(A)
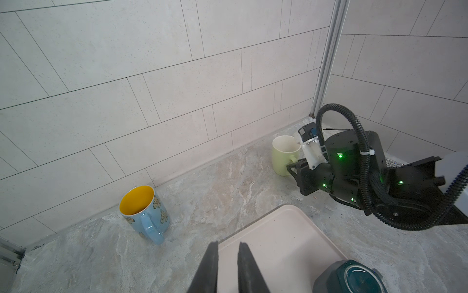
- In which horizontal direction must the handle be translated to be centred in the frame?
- Right
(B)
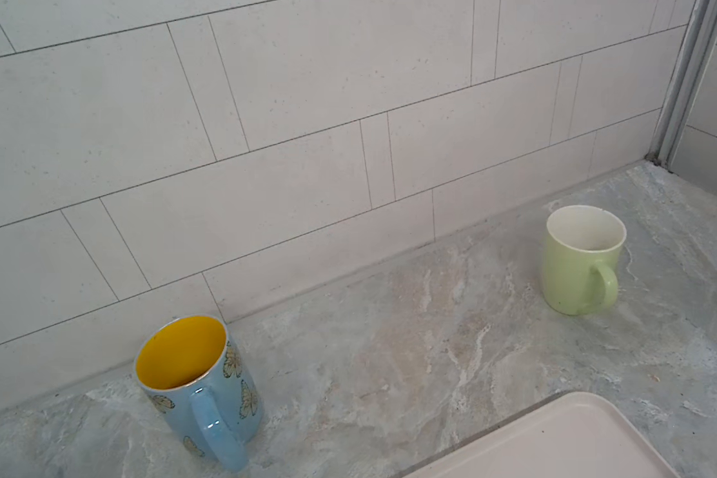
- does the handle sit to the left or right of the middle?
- Left
